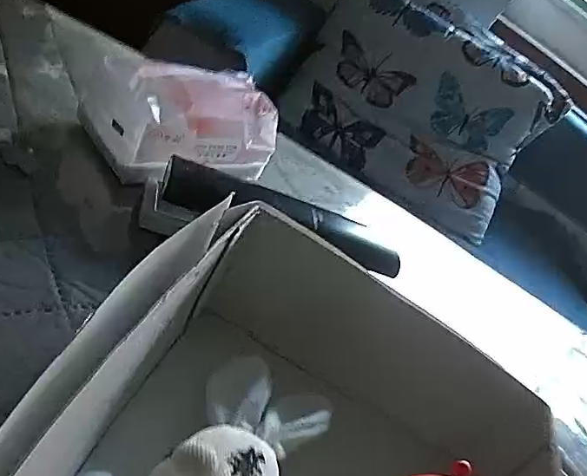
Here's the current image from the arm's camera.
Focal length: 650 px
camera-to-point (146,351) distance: 24 centimetres.
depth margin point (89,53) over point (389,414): 21 centimetres.
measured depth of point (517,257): 160 centimetres.
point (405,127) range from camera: 154 centimetres.
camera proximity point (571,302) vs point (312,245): Point (312,245).
